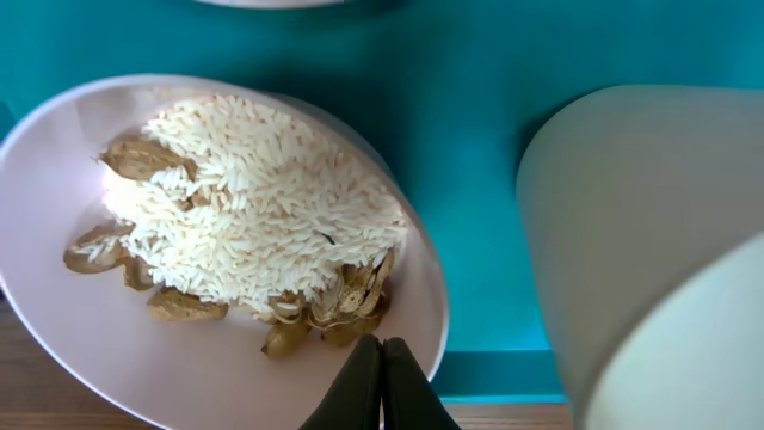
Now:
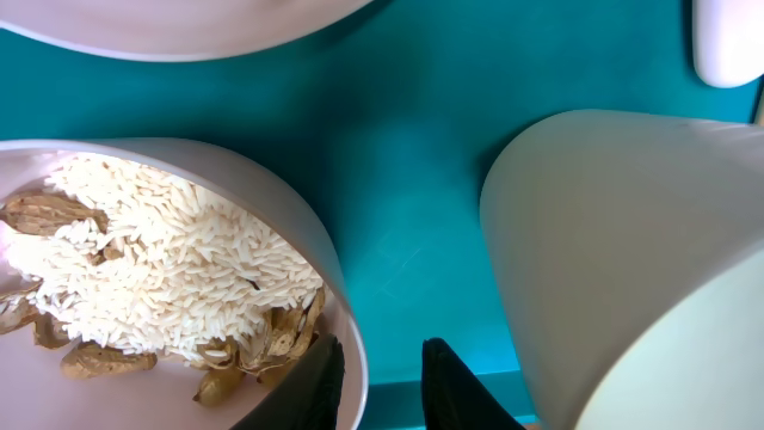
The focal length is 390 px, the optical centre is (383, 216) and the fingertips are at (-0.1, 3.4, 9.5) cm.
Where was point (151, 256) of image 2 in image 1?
[234, 205]
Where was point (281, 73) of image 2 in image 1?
[353, 25]
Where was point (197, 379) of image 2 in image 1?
[263, 332]
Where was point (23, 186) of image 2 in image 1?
[124, 132]
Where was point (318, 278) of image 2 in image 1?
[390, 237]
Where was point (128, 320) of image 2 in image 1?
[209, 267]
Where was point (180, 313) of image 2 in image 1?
[258, 263]
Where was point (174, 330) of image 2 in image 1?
[250, 280]
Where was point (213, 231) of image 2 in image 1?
[294, 183]
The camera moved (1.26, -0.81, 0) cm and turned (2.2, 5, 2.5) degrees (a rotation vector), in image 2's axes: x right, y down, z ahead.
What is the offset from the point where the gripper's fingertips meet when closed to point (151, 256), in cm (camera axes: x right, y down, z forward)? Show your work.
In image 1: (234, 205)
Lens distortion: small
Without the rotation = (234, 205) rotated by (-2.2, -5, -2.5) degrees = (194, 227)
Shift in x = 194 - 151 = 43 px
Pixels from centre = 194 - 383 = -189 px
Depth = (focal length * move right - pixels from centre * move ahead) / shift = (390 * 1.26 - (-189) * 0) / 43 = (491.4 - 0) / 43 = 491.4 / 43 = 11.4 cm
Right of the camera = (x - centre x) * depth / focal length = (151 - 383) * 11.4 / 390 = -6.8 cm
Down from the camera = (y - centre y) * depth / focal length = (256 - 216) * 11.4 / 390 = 1.2 cm
From the fingertips = (right, down, depth) - fingertips = (-6.8, 1.2, 11.4) - (-0.1, 3.4, 9.5) = (-6.7, -2.2, 1.9) cm
Between the fingers? no
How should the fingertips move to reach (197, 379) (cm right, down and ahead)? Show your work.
In image 1: (263, 332)
Lens distortion: small
Without the rotation = (263, 332) rotated by (-2.2, -5, -2.5) degrees = (229, 359)
Shift in x = 229 - 197 = 32 px
Pixels from centre = 229 - 383 = -154 px
Depth = (focal length * move right - pixels from centre * move ahead) / shift = (390 * 1.26 - (-154) * 0) / 32 = (491.4 - 0) / 32 = 491.4 / 32 = 15.4 cm
Right of the camera = (x - centre x) * depth / focal length = (197 - 383) * 15.4 / 390 = -7.3 cm
Down from the camera = (y - centre y) * depth / focal length = (379 - 216) * 15.4 / 390 = 6.4 cm
From the fingertips = (right, down, depth) - fingertips = (-7.3, 6.4, 15.4) - (-0.1, 3.4, 9.5) = (-7.2, 3.0, 5.9) cm
Between the fingers? no
